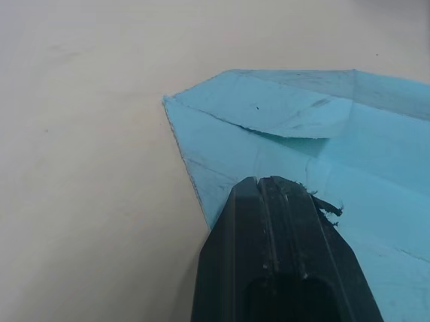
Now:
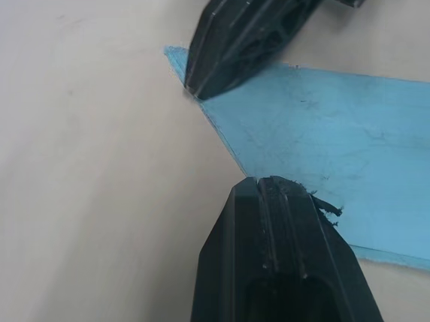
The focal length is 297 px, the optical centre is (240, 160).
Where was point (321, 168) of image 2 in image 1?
hidden
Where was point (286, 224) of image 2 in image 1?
on the gripper
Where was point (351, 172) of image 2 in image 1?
hidden
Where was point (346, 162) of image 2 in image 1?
hidden
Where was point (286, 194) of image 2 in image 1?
on the gripper
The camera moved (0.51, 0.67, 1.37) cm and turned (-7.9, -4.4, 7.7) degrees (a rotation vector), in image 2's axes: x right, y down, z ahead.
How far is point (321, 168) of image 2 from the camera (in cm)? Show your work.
In image 1: hidden, so can't triangulate
Estimated depth ≈ 10.1 cm
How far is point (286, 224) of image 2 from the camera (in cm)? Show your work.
In image 1: it moves with the camera, so can't triangulate
Estimated depth ≈ 6.5 cm
